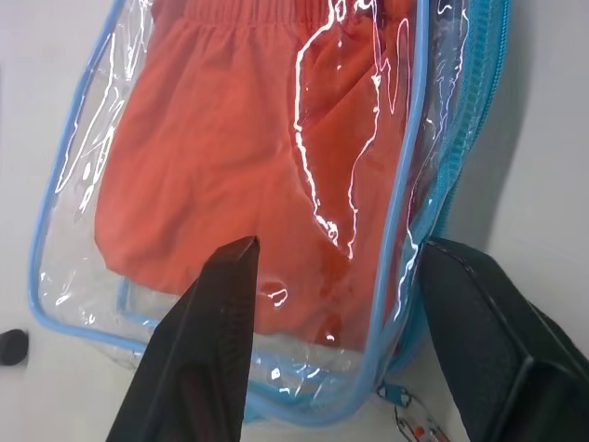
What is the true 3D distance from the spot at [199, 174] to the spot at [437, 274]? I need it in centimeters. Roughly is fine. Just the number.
11
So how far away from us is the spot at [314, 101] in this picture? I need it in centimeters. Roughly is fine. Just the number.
13
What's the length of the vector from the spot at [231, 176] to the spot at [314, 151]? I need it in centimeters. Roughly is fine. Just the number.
4
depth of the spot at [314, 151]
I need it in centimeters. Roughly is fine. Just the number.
13
